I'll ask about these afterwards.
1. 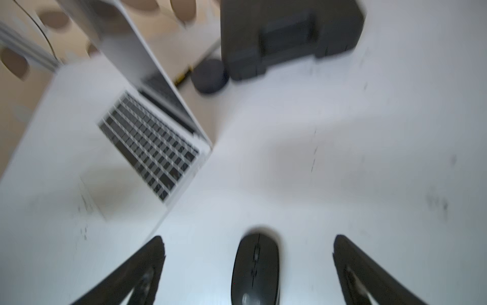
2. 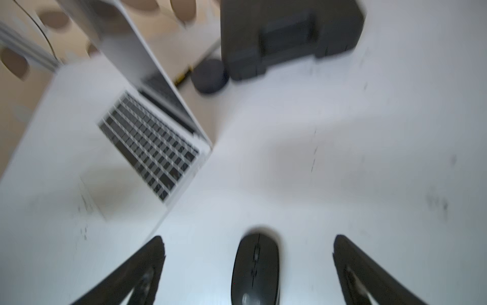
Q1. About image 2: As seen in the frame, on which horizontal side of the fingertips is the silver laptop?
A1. Left.

